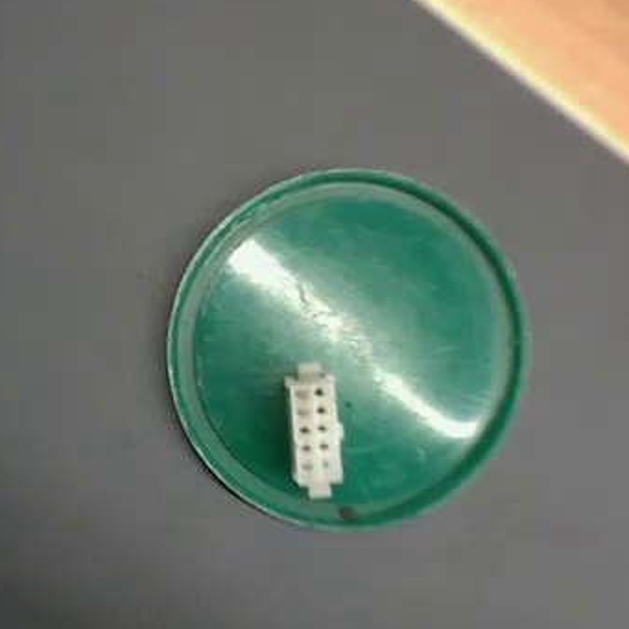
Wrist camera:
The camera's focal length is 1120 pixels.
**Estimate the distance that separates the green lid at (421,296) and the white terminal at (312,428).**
4.8 cm

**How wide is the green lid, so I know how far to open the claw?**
9.3 cm

